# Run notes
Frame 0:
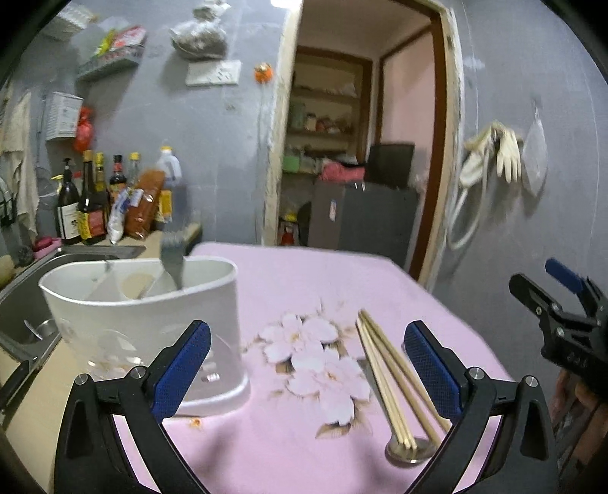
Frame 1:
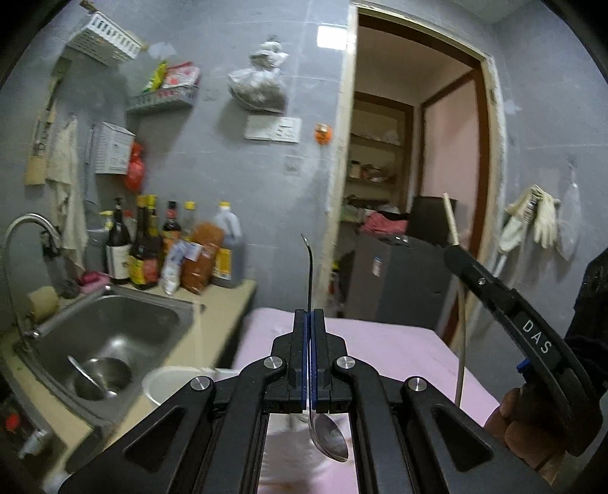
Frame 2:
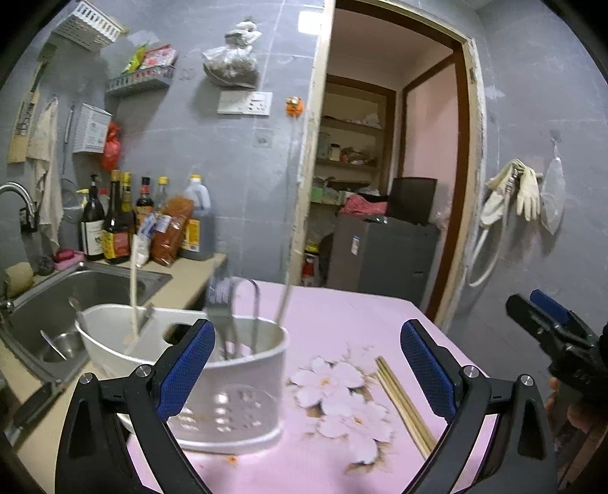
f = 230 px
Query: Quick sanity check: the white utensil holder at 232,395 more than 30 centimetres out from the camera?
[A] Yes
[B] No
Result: [B]
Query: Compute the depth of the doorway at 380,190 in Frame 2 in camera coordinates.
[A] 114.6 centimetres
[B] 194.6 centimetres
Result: [B]
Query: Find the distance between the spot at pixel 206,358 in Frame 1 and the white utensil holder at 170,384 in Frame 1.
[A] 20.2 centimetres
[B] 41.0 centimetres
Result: [A]
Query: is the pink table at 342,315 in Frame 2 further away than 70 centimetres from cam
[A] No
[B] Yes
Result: [A]
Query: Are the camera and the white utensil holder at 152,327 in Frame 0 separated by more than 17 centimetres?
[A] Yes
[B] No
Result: [B]
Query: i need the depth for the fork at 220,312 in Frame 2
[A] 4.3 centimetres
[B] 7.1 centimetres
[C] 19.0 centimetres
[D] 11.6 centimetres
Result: [C]
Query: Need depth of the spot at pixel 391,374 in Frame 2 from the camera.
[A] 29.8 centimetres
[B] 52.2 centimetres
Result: [A]
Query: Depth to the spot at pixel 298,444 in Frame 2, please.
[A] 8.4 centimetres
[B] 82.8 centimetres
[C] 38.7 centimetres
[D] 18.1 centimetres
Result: [D]
